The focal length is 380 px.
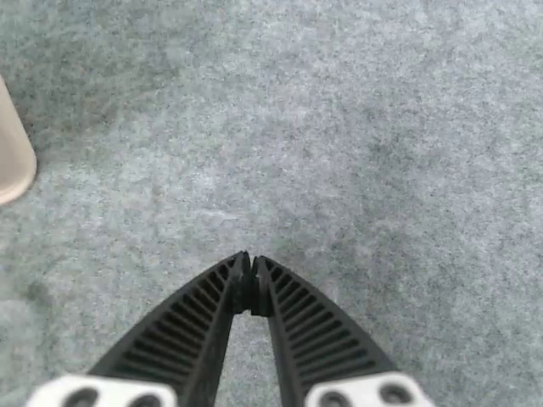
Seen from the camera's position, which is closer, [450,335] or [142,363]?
[142,363]

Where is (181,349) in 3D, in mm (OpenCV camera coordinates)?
(-23, 34, 89)

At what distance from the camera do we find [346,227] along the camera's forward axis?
178 mm

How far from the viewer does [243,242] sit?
0.569ft

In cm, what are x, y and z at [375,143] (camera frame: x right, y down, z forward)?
(4.8, -3.0, 19.3)

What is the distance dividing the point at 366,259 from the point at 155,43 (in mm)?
157

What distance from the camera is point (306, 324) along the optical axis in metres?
0.10

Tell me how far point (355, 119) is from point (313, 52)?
0.05 m

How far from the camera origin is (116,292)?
16.4cm

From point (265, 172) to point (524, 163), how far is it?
0.13m

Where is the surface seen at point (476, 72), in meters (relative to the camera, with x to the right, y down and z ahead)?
(0.107, -0.072, 0.210)

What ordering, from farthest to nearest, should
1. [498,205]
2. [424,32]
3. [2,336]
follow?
1. [424,32]
2. [498,205]
3. [2,336]

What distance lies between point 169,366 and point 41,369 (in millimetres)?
105

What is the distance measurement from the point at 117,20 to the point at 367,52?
0.453 ft

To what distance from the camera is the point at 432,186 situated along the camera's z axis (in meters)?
0.19

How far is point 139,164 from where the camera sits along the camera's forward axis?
0.18 meters

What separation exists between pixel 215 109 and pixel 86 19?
0.299ft

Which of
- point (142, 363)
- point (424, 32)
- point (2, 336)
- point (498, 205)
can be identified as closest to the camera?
point (142, 363)

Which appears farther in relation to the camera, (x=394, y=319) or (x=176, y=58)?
(x=176, y=58)

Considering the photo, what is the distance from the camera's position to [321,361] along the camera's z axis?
84mm

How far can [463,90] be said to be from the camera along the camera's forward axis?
206mm

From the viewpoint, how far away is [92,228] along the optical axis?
0.17m

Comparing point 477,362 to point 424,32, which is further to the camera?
point 424,32
